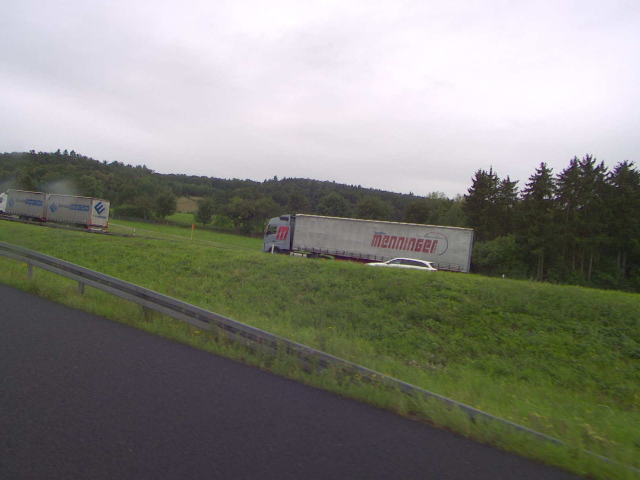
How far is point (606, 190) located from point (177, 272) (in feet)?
193

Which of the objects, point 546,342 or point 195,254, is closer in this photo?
point 546,342

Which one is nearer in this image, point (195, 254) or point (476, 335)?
point (476, 335)

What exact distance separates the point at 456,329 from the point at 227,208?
242 ft

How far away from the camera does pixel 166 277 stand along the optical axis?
11.2 meters

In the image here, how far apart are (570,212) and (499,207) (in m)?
11.3

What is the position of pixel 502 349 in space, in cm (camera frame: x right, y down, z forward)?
(339, 197, 754)

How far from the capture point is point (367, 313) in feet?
29.4

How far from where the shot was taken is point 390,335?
8.09 meters

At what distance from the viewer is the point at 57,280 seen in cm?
903

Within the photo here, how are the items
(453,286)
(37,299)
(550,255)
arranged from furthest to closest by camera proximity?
(550,255) → (453,286) → (37,299)

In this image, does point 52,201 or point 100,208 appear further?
point 52,201

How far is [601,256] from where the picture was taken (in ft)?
192

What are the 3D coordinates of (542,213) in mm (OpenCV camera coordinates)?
(27749, -3147, 51252)

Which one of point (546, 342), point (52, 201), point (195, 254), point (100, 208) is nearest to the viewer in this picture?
point (546, 342)

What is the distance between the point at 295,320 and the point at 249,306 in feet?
4.39

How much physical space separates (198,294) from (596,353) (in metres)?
8.55

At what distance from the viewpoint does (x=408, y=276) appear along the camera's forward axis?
11434mm

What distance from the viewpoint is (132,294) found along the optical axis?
22.9ft

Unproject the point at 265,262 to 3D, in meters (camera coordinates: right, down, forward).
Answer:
(-1.81, 0.71, 12.87)

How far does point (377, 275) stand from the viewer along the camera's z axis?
11338 millimetres

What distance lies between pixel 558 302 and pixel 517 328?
1.78m

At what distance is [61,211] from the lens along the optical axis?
47164 mm
